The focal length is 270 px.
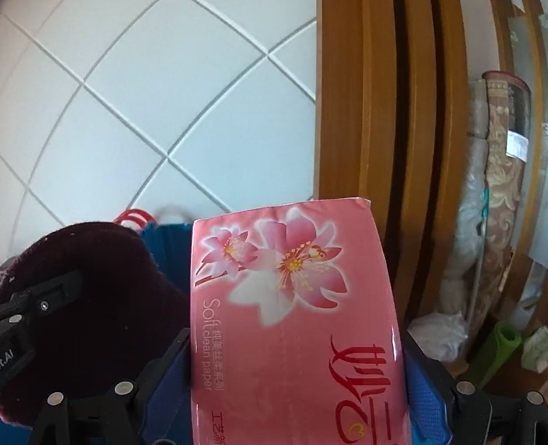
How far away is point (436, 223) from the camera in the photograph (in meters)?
0.747

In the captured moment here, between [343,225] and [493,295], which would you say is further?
[493,295]

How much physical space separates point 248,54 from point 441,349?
3.573 ft

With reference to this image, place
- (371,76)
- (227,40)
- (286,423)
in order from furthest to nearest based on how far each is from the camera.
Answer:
(227,40) > (371,76) > (286,423)

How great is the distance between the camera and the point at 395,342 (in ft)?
0.269

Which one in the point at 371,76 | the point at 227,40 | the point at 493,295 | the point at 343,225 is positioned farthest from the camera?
the point at 493,295

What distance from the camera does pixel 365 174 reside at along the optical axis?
0.680 metres

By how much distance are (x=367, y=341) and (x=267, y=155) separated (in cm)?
73.5

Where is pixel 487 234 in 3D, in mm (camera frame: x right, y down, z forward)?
(757, 18, 743)

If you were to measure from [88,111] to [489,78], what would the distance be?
1.357 meters

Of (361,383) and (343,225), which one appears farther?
(343,225)

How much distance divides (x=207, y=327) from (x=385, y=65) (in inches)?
29.01

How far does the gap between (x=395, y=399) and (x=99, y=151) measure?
910mm

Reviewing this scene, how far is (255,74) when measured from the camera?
69.9cm

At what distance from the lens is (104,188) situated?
0.733 metres

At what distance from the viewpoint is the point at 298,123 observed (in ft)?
2.488

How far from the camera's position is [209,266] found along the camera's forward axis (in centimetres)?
10.8

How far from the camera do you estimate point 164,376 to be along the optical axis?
72mm

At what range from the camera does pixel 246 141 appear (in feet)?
2.485

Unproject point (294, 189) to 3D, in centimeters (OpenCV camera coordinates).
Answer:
(6.1, -10.1, 81.6)

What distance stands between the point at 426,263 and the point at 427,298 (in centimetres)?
14.1

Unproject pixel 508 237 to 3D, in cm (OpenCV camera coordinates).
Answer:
(87.0, 2.1, 72.6)

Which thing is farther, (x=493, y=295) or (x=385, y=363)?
(x=493, y=295)
